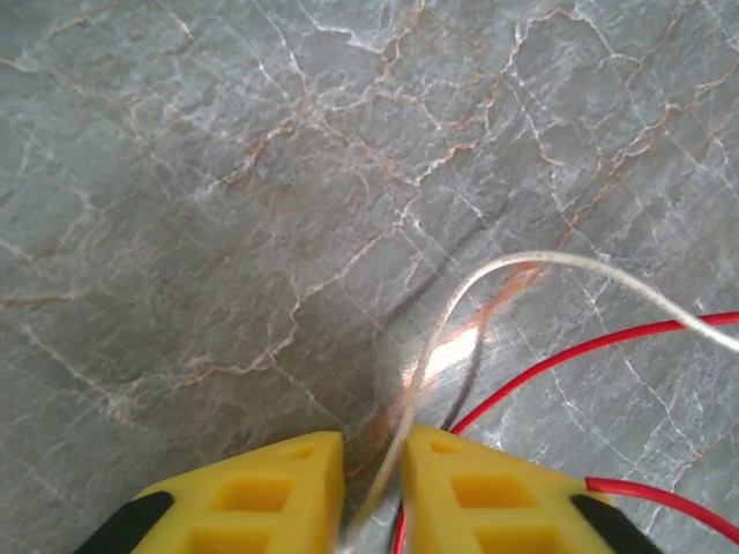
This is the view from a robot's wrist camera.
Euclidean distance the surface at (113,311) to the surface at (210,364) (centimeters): 1.8
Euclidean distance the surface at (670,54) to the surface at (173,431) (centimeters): 13.3
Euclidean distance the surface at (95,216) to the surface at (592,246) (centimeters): 10.2
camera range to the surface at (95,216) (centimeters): 7.2
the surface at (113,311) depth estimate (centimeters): 7.5
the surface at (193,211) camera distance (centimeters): 7.7
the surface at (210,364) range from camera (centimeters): 8.2
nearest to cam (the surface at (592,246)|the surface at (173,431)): surface at (173,431)
